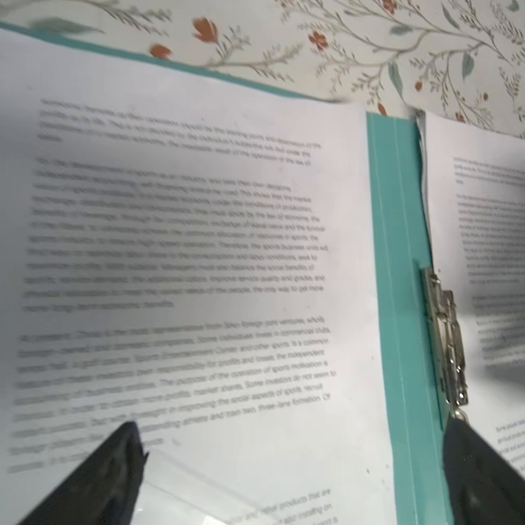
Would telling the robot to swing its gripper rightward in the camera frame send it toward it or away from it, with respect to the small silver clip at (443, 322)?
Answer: Toward it.
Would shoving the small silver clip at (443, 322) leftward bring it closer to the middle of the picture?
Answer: Yes.
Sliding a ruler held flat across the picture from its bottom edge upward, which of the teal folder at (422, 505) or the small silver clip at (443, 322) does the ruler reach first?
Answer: The teal folder.
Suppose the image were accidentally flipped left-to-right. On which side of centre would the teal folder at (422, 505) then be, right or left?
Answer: Left.
